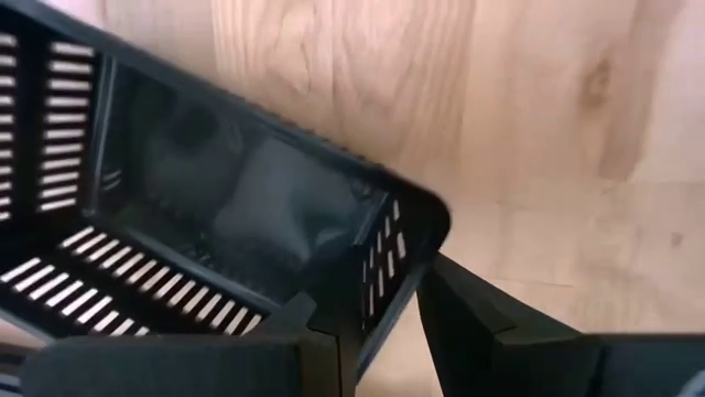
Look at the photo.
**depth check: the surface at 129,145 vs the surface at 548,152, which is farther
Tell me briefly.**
I'd go with the surface at 129,145.

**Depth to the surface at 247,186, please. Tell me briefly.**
It's 147 millimeters away.

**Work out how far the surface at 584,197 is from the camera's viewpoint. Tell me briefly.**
124 millimeters from the camera.

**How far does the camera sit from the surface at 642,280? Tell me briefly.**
It's about 129 millimeters away.

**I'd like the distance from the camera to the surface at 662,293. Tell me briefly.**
Roughly 129 millimeters.

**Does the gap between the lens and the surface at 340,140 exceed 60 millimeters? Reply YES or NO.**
YES

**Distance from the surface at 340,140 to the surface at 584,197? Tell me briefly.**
Around 89 millimeters, point to point.

